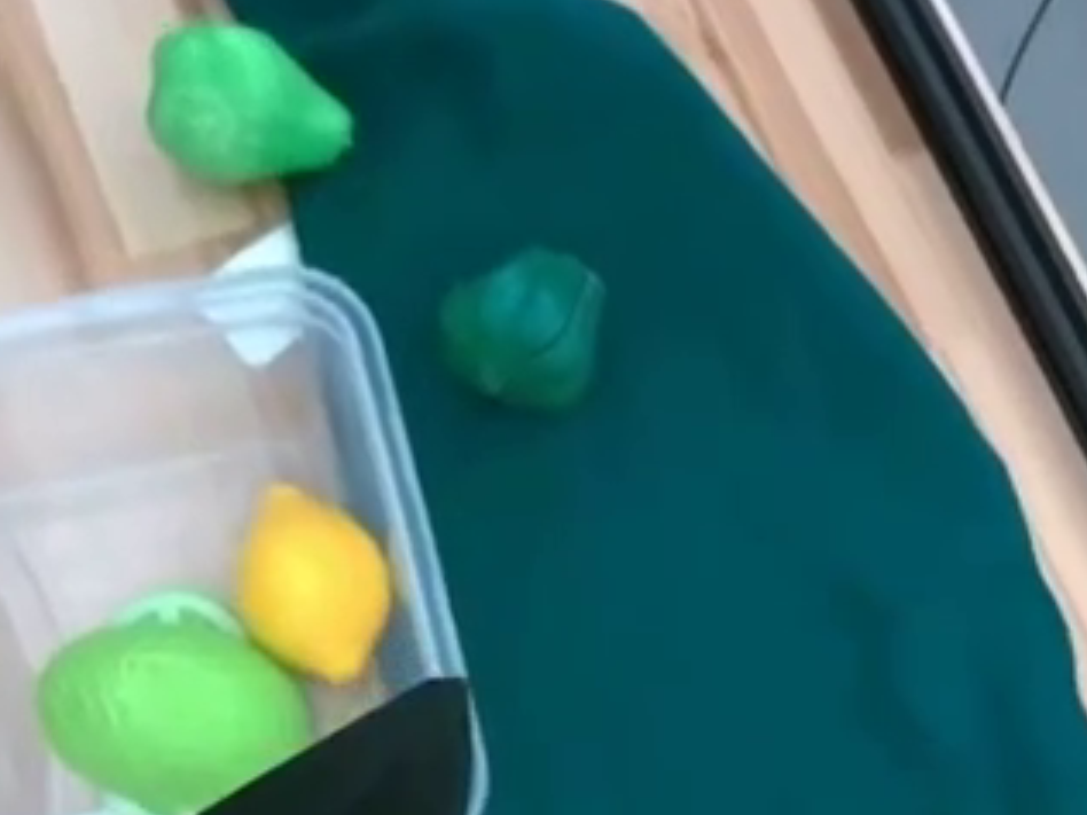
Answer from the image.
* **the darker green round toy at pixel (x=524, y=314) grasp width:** 4.9 centimeters
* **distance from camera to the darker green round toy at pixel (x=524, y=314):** 34.9 centimeters
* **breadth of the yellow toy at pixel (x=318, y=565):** 4.3 centimeters
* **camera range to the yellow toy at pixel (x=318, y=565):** 31.7 centimeters
